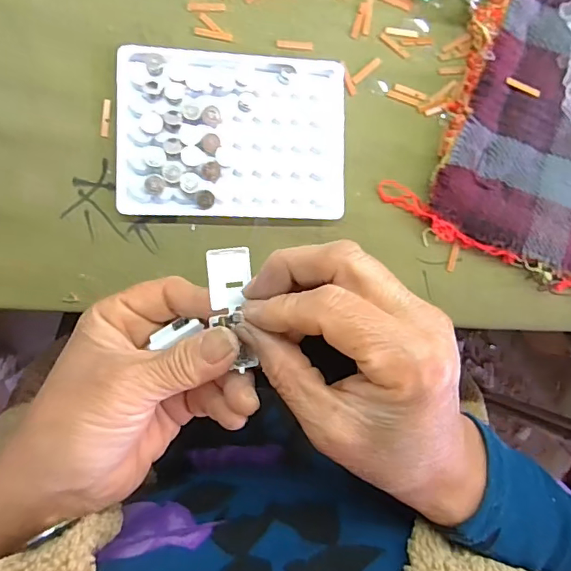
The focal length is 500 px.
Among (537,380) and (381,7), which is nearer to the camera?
(381,7)

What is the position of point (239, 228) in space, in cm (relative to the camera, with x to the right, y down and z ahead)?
(-2.8, -3.4, 29.8)

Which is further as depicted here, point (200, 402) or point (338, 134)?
point (338, 134)

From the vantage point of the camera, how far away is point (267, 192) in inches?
11.74

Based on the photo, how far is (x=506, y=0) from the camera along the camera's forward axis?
0.314m

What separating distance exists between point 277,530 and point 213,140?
0.211 meters

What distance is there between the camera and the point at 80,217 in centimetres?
27.9

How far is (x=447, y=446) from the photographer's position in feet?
0.697

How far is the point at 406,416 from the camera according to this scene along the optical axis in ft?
0.623

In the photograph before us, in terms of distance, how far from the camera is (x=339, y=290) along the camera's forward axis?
0.191 meters

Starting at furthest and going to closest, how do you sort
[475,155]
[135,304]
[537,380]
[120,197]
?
[537,380], [475,155], [120,197], [135,304]

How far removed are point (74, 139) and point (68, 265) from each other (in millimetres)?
71

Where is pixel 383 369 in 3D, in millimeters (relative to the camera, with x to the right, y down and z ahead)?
(35, 30, 182)

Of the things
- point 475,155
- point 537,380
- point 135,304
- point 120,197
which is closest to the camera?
point 135,304

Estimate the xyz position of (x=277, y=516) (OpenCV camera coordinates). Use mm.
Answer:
(-4, 122, 268)

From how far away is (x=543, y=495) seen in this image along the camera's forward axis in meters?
0.263

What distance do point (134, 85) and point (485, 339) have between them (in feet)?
3.433

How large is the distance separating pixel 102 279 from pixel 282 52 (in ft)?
0.563

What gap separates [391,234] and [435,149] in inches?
2.46

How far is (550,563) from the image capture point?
26.0 centimetres

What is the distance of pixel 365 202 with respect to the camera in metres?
0.309

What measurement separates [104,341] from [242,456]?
16.4 centimetres

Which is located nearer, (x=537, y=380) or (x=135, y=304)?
(x=135, y=304)
